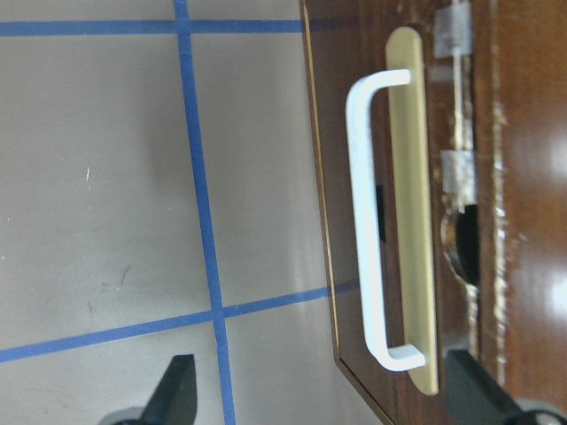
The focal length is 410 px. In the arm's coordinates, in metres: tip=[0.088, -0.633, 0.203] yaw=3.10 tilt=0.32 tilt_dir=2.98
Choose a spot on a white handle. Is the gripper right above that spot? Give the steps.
White handle: pixel (404, 358)
Spot straight below the gripper: (227, 246)
Gap right in the image ≈ 0.072 m
Gap up in the image ≈ -0.035 m
Image right, in the arm's axes = (cos(yaw), sin(yaw)) = (cos(3.10), sin(3.10)) = (-0.999, 0.042)
Image up, in the arm's axes = (-sin(yaw), cos(yaw)) = (-0.042, -0.999)
Move = gap right × image right + gap up × image up = 0.072 × (-0.999, 0.042) + (-0.035) × (-0.042, -0.999) = (-0.070, 0.038) m
Target = tip + move = (0.088, -0.633) + (-0.070, 0.038) = (0.018, -0.595) m
Length of the move = √((-0.070)² + 0.038²) = 0.080 m
Lined up (within 0.02 m)? 0.080 ≥ 0.02, so no
